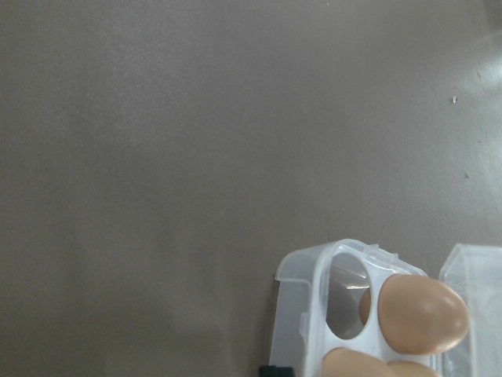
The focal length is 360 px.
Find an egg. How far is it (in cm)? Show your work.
Pixel: (422, 316)
Edge pixels: (378, 314), (467, 314)
Size in the image = 467 - 378 = 89 px
Real size ≈ 4.5 cm
Distance from the camera = focal length × real size / size in the image = 360 × 4.5 / 89 = 18.2 cm
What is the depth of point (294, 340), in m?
0.172
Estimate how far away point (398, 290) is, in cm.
19.4
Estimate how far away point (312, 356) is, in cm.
15.9
